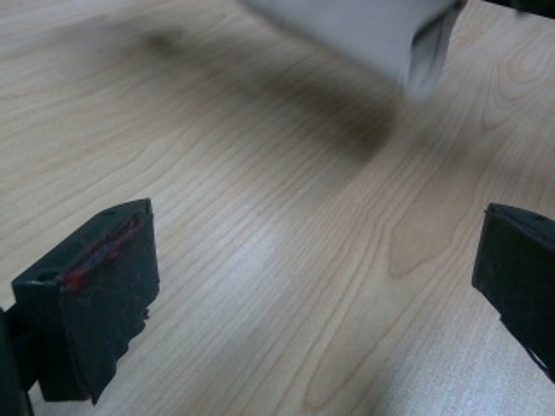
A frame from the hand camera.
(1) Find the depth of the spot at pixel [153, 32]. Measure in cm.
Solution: It's about 28.3 centimeters away.
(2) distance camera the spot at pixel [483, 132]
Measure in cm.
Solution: Maybe 21.5 centimeters.
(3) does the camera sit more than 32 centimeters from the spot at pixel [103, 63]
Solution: no
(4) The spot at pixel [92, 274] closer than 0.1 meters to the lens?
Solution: yes
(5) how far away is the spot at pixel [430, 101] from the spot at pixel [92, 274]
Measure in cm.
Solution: Roughly 22.7 centimeters.
